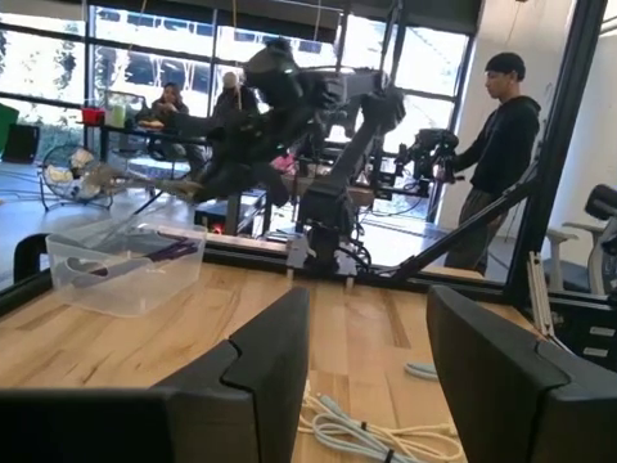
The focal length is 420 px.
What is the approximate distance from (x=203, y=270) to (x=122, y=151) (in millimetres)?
3422

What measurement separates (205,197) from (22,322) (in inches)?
10.10

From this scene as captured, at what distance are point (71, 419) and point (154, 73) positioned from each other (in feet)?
14.267

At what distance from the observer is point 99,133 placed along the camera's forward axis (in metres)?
3.689

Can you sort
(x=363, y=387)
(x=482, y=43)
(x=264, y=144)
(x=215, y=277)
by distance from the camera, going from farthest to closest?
(x=482, y=43) → (x=215, y=277) → (x=264, y=144) → (x=363, y=387)

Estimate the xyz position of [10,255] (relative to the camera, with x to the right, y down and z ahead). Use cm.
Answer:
(-190.6, 15.4, 277.0)

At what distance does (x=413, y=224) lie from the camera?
332.2 centimetres

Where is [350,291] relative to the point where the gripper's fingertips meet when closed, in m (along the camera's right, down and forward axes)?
(0.056, 0.082, 0.604)

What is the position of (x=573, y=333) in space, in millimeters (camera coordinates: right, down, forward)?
(486, 187, 728)

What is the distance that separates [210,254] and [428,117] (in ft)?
11.427

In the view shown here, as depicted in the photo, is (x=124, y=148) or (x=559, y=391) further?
(x=124, y=148)

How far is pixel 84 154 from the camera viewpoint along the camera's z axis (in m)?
3.667

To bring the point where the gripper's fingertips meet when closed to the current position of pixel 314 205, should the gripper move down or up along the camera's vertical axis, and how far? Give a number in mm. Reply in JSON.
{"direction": "up", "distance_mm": 66}

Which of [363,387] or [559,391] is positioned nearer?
[559,391]

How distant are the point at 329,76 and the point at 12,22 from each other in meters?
4.457

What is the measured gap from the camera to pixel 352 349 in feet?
1.727

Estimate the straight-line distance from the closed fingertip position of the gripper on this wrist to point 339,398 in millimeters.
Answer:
352

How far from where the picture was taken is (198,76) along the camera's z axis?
387.7 cm

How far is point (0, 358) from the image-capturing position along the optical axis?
1.392ft

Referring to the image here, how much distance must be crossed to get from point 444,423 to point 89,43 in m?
4.463

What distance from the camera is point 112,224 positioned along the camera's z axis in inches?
26.15

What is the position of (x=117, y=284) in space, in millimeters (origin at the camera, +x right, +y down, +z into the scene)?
(-233, 66, 523)

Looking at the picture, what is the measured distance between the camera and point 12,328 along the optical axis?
0.478 meters

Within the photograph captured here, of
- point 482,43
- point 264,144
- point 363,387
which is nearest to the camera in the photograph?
point 363,387

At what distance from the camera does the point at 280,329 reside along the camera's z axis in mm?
79

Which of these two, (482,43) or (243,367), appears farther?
(482,43)

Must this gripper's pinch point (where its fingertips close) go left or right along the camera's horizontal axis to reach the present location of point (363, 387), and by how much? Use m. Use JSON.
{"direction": "right", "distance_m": 0.043}
